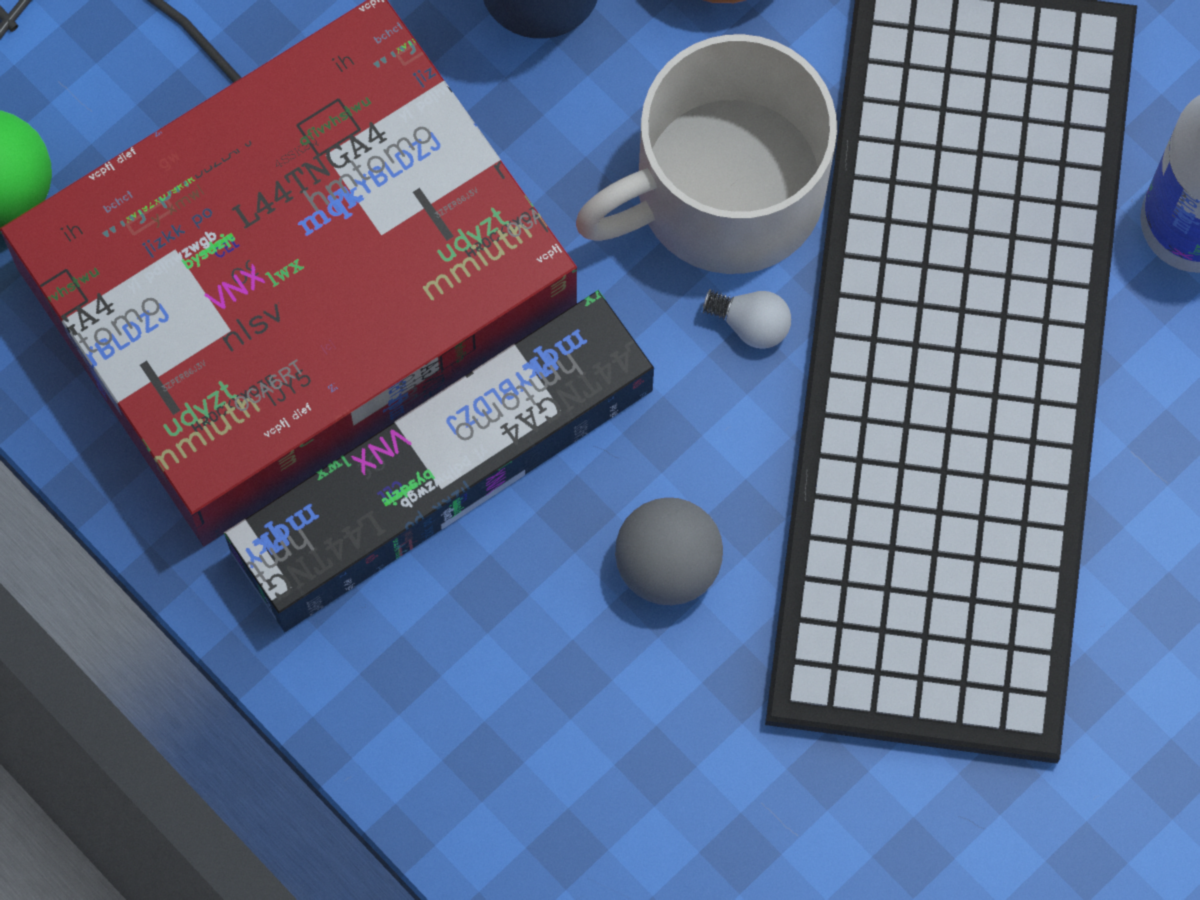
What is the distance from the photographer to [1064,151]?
177.2 cm

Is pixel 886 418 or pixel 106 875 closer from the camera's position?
pixel 886 418

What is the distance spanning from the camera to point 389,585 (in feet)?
5.67

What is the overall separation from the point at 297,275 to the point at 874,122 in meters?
0.28

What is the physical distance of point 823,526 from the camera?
1.72 metres

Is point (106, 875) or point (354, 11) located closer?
point (354, 11)

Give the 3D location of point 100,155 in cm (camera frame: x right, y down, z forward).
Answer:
(-23.0, -13.6, 178.3)

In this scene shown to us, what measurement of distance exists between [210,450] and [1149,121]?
463 millimetres

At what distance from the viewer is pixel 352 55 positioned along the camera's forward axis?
1734mm

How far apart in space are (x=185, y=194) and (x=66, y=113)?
4.12 inches

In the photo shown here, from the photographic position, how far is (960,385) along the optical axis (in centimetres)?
173.8

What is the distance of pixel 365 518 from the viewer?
1.70 metres

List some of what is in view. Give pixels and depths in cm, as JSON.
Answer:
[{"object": "ball", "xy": [669, 551], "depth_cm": 168.6}]

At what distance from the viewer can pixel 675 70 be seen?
67.76 inches

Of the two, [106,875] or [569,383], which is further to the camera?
[106,875]

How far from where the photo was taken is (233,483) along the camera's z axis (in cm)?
168.1

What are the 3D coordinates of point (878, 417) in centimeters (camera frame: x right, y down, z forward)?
(12.5, -1.5, 173.4)

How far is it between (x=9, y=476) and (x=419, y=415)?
969mm
